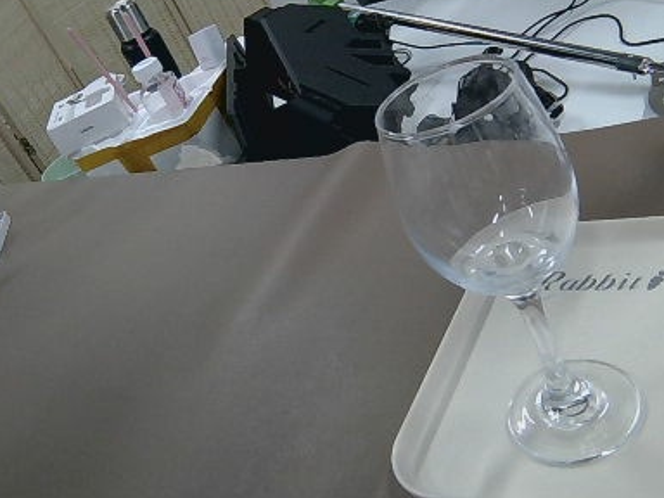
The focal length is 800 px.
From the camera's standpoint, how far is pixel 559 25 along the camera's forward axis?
1092 millimetres

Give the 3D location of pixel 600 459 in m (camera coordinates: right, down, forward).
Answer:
(0.132, 0.103, 0.404)

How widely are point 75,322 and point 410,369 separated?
0.38 meters

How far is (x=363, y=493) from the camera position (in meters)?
0.45

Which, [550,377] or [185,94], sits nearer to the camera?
[550,377]

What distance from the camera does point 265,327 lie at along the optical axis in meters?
0.62

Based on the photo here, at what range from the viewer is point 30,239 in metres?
0.99

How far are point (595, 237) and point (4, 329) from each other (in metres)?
0.59

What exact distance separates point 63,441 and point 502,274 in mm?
409

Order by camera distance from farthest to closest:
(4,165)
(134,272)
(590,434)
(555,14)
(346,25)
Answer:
(4,165) → (555,14) → (346,25) → (134,272) → (590,434)

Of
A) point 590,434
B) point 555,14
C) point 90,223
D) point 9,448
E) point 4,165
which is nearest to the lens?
point 590,434

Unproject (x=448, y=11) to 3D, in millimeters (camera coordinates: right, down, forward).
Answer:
(192, -392, 1316)

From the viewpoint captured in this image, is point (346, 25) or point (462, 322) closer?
point (462, 322)

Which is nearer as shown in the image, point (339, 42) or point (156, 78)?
point (339, 42)

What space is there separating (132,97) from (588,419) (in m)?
0.93

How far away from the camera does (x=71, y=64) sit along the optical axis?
6.911 ft

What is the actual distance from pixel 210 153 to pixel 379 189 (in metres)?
0.46

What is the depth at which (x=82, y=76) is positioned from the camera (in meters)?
2.13

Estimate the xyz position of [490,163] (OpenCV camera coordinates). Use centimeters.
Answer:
(6.3, -3.4, 32.2)

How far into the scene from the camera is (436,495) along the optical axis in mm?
419

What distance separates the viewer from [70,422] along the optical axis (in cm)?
62.9

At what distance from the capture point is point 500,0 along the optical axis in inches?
49.25

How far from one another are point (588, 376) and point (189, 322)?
34.3 cm
